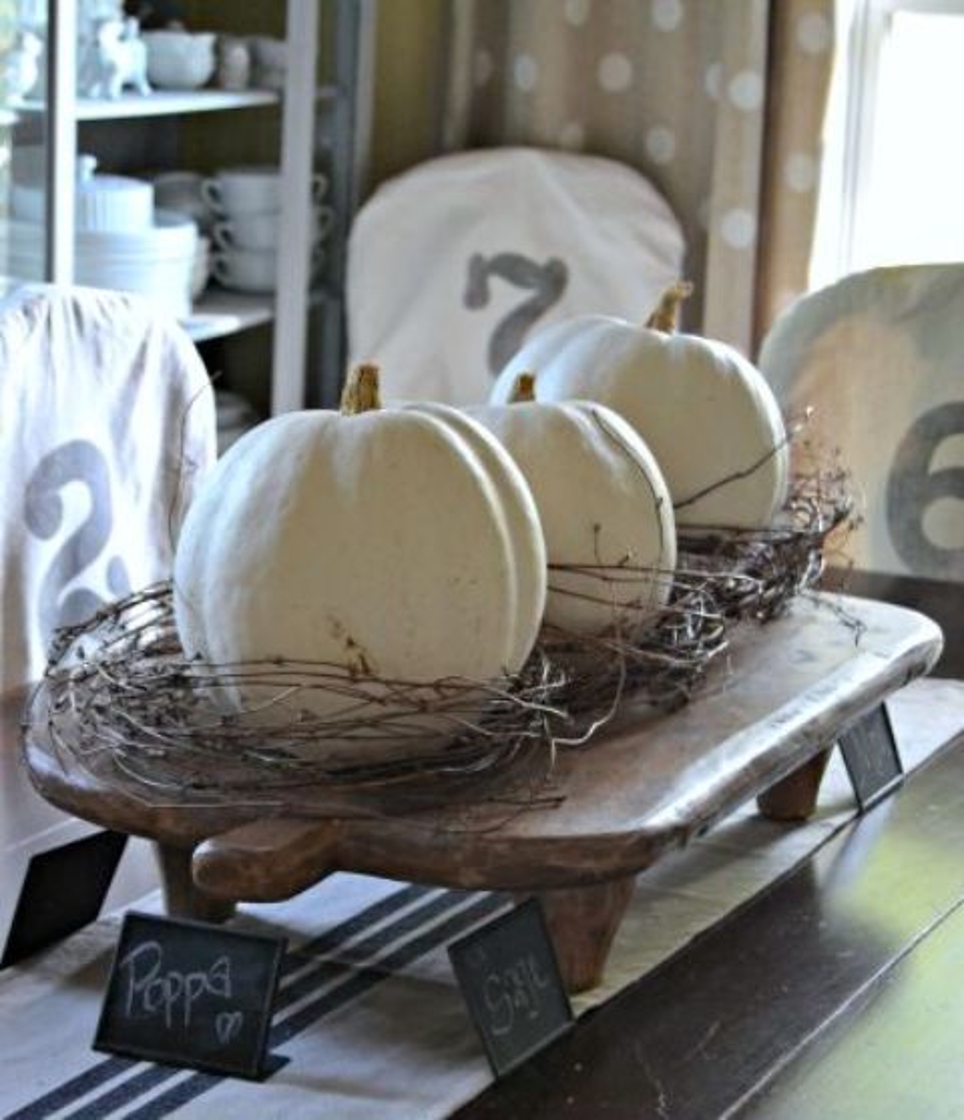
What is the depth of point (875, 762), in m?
2.05
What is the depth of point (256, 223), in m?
4.78
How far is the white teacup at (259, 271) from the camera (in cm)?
481.6
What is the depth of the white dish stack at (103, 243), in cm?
426.0
